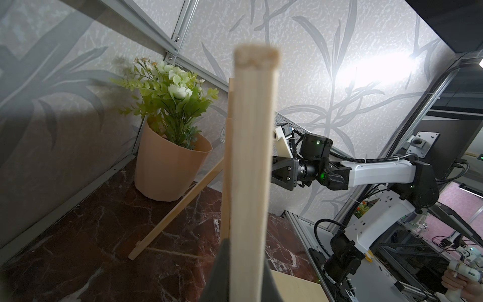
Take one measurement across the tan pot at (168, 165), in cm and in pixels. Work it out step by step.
Actual span ~ 16.7 cm
Opposite edges: (136, 161), (198, 170)
Span in the image = sqrt((198 - 136)**2 + (170 - 161)**2) = 63 px
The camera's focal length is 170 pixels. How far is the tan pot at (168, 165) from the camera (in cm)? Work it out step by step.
Distance from the camera = focal length * actual span / span in the image = 170 * 16.7 / 63 = 45.1 cm
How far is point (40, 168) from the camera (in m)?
0.286
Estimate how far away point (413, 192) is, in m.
0.465
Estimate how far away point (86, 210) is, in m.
0.368
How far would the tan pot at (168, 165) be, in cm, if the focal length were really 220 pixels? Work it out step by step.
Distance from the camera = focal length * actual span / span in the image = 220 * 16.7 / 63 = 58.3 cm
